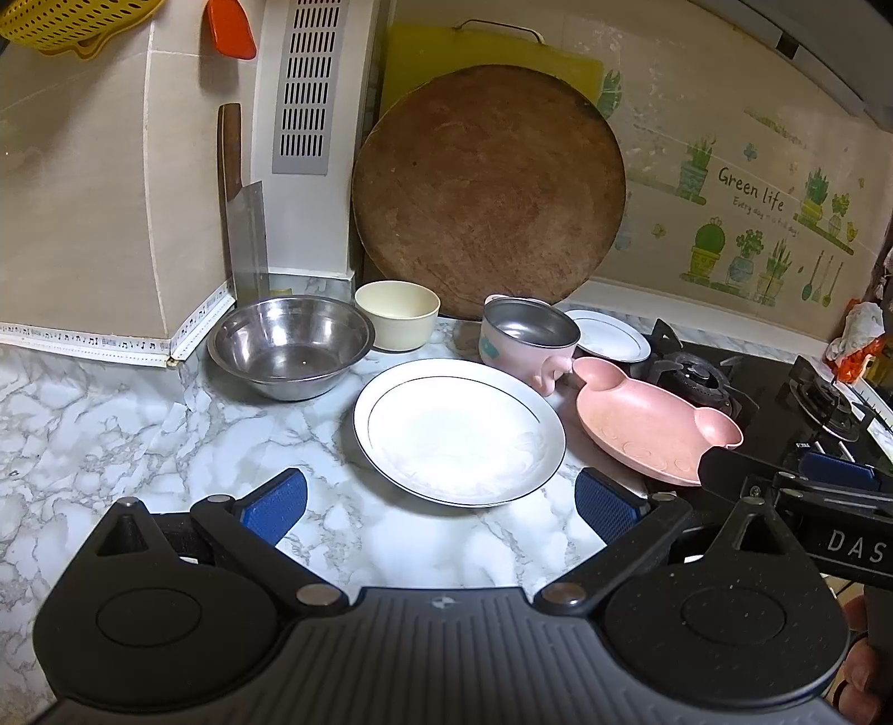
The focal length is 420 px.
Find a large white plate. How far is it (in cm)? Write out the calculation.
Location: (458, 433)
Opposite edges: (352, 414), (565, 454)
Size in the image = √((565 - 352)² + (454 - 414)²) = 217 px
Actual size ≈ 20.1 cm
Depth = focal length × actual size / size in the image = 420 × 20.1 / 217 = 38.9 cm
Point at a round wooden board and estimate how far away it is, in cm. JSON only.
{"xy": [489, 190], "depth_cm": 51.3}
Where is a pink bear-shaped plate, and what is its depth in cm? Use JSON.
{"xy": [653, 424], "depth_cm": 46.0}
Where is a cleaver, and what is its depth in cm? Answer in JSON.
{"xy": [246, 235], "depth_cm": 47.4}
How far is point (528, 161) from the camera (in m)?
0.49
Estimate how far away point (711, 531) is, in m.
0.08
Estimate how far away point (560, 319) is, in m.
0.54
